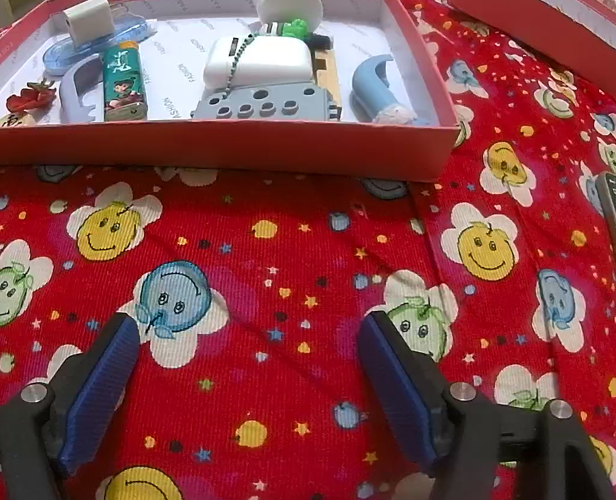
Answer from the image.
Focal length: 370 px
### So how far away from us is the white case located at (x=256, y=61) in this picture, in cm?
16.2

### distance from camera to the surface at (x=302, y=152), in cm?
13.9

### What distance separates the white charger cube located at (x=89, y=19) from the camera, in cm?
16.9

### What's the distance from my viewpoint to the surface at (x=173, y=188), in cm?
14.6

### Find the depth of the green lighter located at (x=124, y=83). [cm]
16.3

